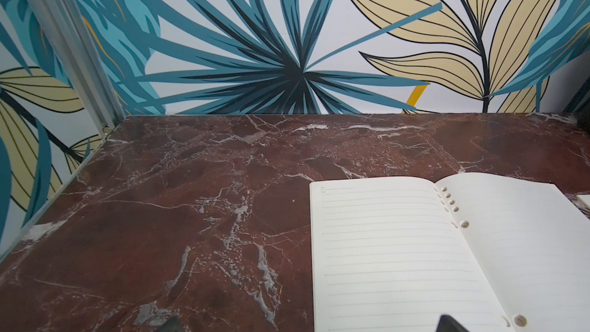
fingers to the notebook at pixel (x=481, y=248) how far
About 21.9 centimeters from the notebook at pixel (x=481, y=248).
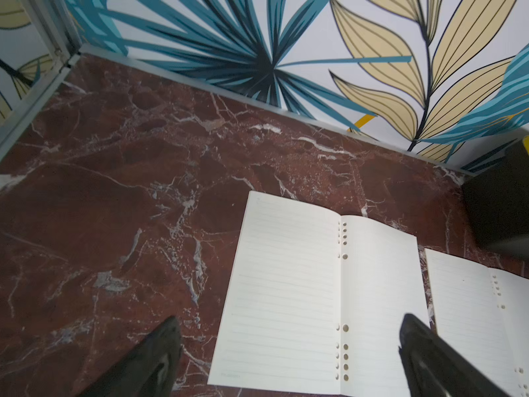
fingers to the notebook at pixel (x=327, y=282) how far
About 22.3 centimeters from the notebook at pixel (x=327, y=282).
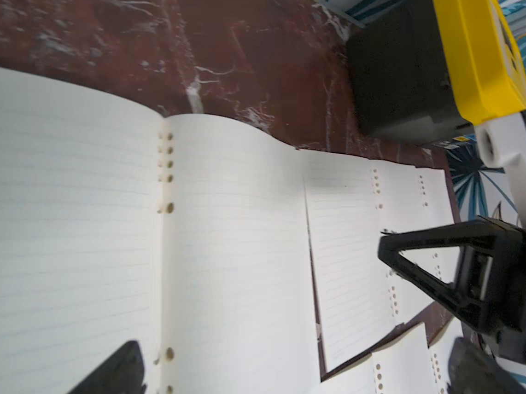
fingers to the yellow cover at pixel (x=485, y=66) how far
About 34.7 centimeters from the yellow cover.
